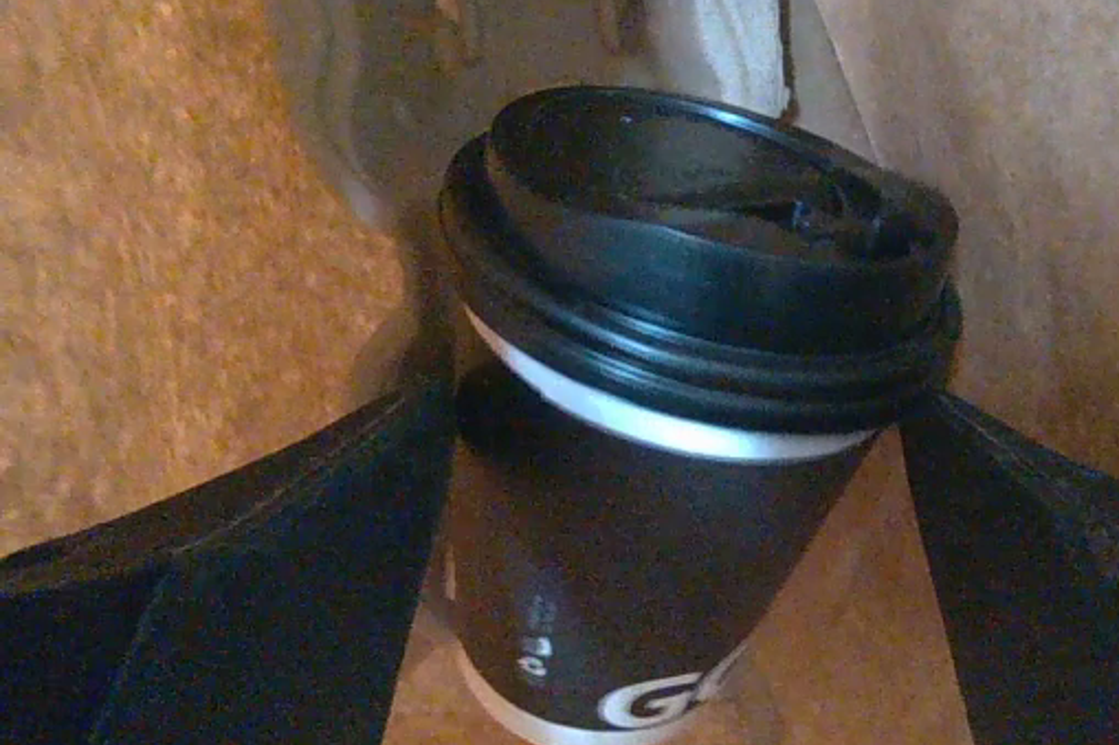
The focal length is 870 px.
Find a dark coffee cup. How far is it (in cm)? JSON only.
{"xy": [711, 299], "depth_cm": 11.1}
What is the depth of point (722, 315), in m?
0.112
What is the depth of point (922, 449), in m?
0.140
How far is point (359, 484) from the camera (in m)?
0.109
